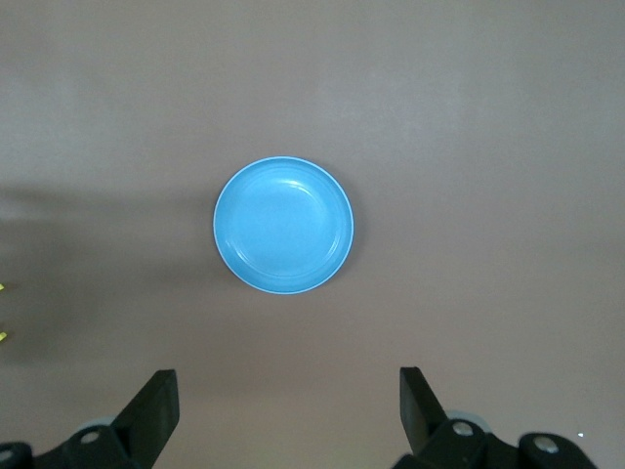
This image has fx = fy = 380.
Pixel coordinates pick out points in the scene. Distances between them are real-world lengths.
The point at x=364, y=217 lies at a distance from the point at x=0, y=334 of about 24 inches.
Seen from the camera, the point at x=390, y=426 lies at a depth of 25 inches.
The range from the camera to the point at x=198, y=445 is 25 inches.
The range from the camera to the point at x=364, y=217 is 22 inches.
